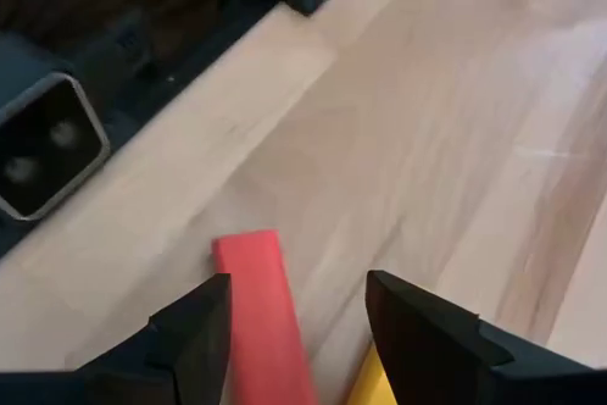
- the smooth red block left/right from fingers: Left by 1 centimeter.
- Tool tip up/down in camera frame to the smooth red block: Down.
